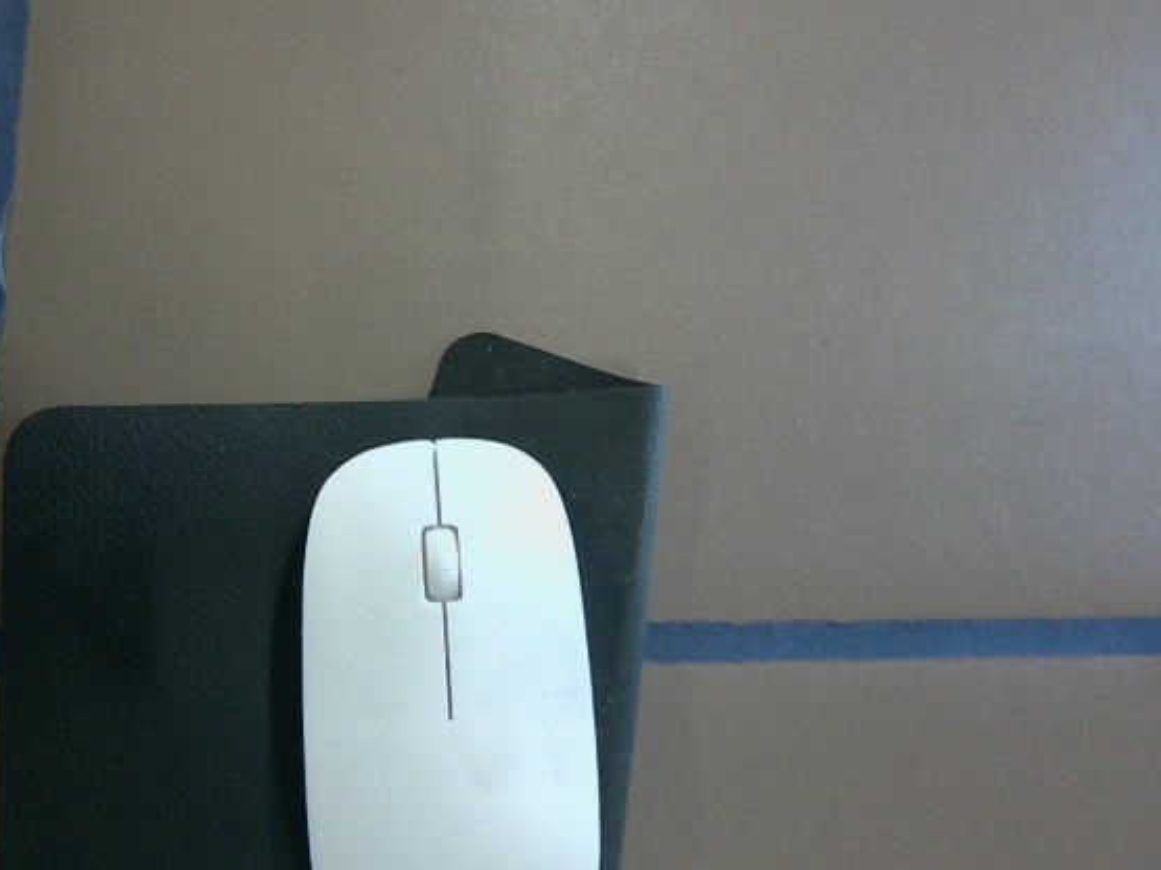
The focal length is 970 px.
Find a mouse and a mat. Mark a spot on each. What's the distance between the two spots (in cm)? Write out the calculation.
Mouse: at (444, 651), depth ≈ 19.7 cm
Mat: at (134, 643), depth ≈ 20.5 cm
Offset across the image ≈ 6.6 cm
Depth offset = 20.5 - 19.7 = 0.8 cm
Total distance = sqrt(offset across the image^2 + depth offset^2) = sqrt(6.6^2 + 0.8^2) = 6.6 cm
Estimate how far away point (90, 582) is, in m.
0.205
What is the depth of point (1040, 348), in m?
0.265
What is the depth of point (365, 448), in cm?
22.0
